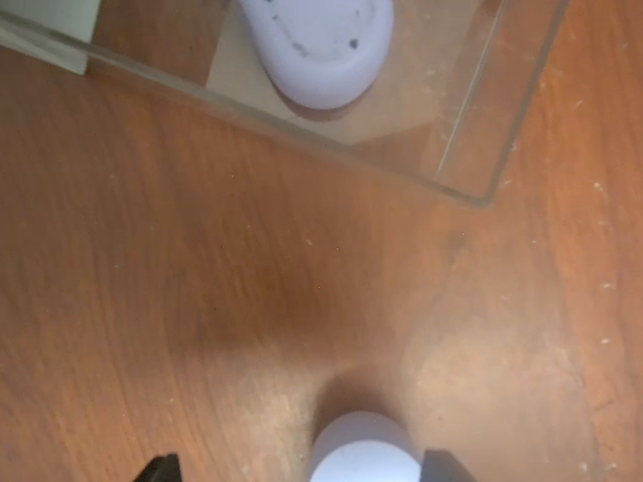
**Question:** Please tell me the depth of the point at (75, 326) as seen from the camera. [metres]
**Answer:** 0.152 m

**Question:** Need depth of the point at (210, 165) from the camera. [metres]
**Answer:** 0.145 m

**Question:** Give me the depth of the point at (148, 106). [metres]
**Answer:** 0.143 m

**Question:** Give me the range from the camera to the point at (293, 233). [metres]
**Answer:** 0.148 m

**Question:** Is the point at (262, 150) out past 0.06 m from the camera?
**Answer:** Yes

